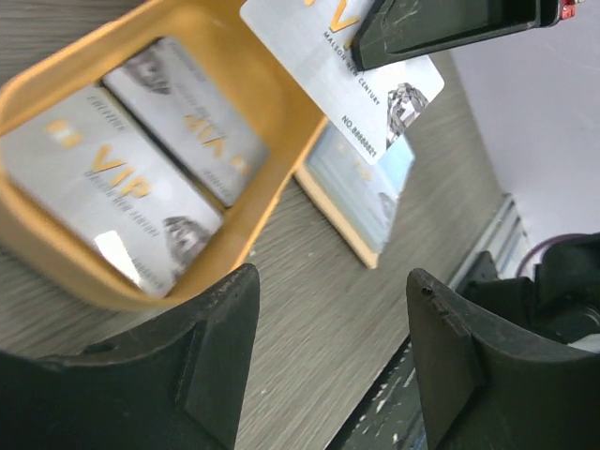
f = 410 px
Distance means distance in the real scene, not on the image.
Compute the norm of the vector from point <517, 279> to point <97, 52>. 397 millimetres.
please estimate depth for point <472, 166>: 550 millimetres.
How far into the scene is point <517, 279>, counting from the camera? 393 millimetres.
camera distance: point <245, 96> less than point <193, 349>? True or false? False.
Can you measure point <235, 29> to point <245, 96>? 42 millimetres.
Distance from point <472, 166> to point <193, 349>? 547 millimetres.
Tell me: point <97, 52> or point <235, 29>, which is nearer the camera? Point <97, 52>.
